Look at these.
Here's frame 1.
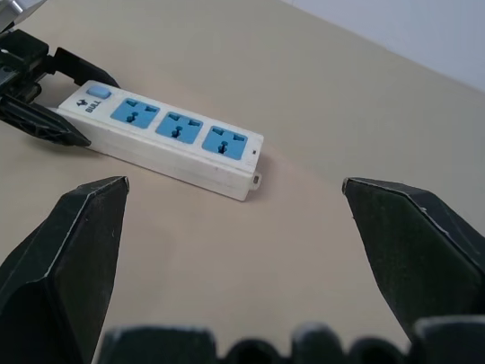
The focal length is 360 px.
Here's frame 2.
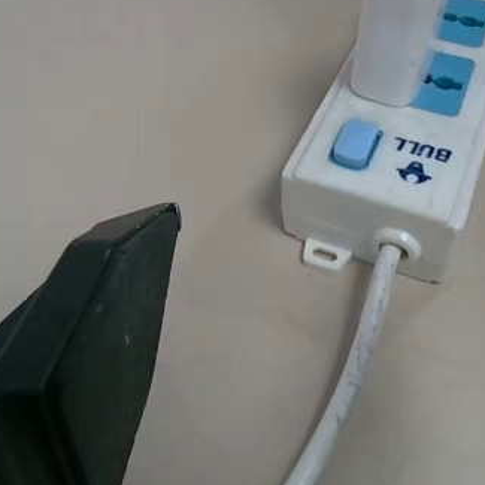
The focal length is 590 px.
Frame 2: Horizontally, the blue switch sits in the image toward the right.
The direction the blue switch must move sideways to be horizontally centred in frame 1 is right.
